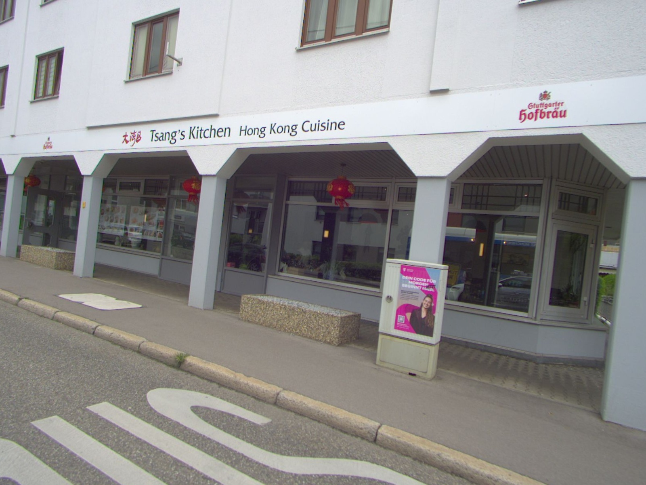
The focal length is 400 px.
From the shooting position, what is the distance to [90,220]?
9.78m

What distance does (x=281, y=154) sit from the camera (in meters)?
7.72

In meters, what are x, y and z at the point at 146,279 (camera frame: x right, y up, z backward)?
(-5.04, -1.03, -11.13)

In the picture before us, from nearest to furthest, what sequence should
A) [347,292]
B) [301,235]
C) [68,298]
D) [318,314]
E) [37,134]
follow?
[318,314]
[68,298]
[347,292]
[37,134]
[301,235]

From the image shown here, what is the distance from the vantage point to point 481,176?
7.70 metres

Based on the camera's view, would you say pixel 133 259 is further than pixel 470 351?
Yes

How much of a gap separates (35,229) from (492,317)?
49.7 ft

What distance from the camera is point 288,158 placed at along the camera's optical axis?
7927 mm

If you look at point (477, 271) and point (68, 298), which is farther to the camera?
point (477, 271)

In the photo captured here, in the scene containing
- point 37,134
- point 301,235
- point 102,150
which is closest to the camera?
point 102,150

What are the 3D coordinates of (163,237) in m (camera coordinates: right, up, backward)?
(-4.79, 0.15, -11.75)

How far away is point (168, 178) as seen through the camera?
12216mm

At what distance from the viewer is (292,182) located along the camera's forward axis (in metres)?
10.1

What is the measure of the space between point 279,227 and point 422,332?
5552 millimetres

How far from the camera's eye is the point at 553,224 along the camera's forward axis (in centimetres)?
722

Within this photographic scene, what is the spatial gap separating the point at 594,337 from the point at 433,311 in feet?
13.4

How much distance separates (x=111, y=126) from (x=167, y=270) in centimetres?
412

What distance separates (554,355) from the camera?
6.98 m

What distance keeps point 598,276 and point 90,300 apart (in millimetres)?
9177

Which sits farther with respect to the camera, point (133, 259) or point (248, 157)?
point (133, 259)

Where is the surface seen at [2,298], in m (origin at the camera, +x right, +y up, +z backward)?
(-5.61, -0.94, -6.71)

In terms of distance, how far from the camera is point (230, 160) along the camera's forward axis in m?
7.47

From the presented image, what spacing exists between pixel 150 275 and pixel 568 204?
11126 millimetres
